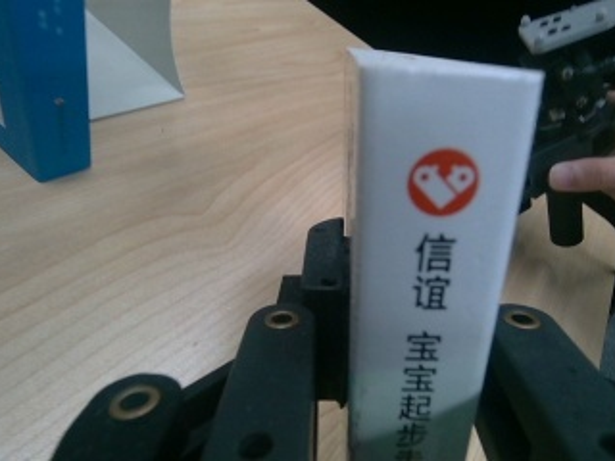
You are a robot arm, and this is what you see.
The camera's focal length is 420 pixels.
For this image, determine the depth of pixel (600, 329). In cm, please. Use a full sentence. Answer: The depth of pixel (600, 329) is 30.5 cm.
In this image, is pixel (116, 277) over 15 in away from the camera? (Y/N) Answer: N
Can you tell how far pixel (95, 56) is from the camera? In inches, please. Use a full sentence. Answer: Relative to the camera, pixel (95, 56) sits at a depth of 11.9 in.
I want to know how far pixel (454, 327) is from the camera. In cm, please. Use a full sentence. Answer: The z-distance from the camera to pixel (454, 327) is 6.0 cm.
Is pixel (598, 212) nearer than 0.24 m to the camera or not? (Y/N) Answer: N
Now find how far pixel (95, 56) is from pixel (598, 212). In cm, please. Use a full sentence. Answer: Pixel (95, 56) lies at a distance from pixel (598, 212) of about 51.1 cm.
